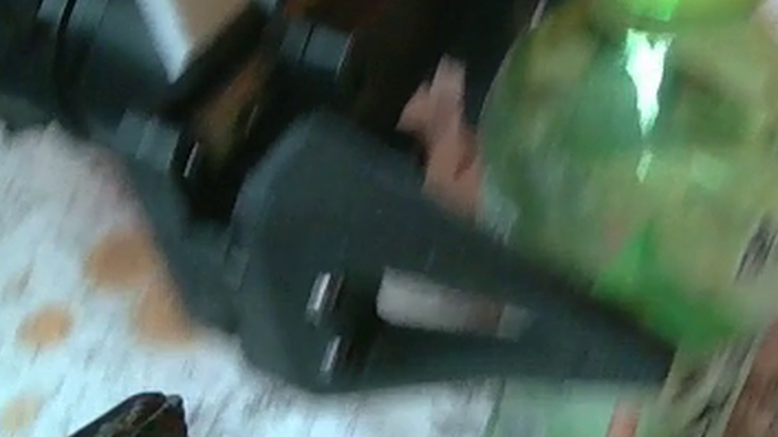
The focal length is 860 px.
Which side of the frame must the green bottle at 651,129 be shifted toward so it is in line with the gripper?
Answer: Left
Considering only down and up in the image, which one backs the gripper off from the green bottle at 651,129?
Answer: Down
